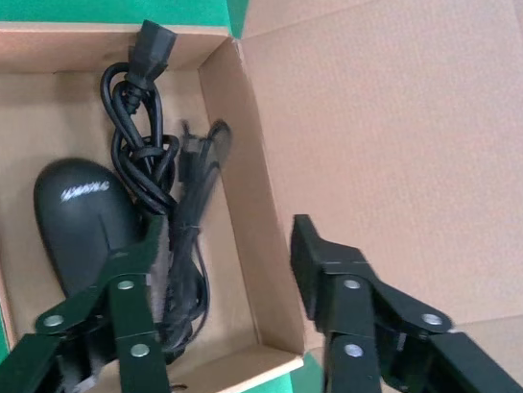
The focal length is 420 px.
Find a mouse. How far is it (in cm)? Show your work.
Position in the image: (81, 217)
Endpoints: (40, 237), (130, 200)
Span in pixels = sqrt((130 - 40)^2 + (237 - 200)^2) = 97 px
Actual span ≈ 6.2 cm
Distance = focal length * actual span / span in pixels = 420 * 6.2 / 97 = 26.8 cm
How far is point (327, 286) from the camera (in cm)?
12.2
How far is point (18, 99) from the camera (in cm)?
28.5
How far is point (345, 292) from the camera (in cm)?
11.2
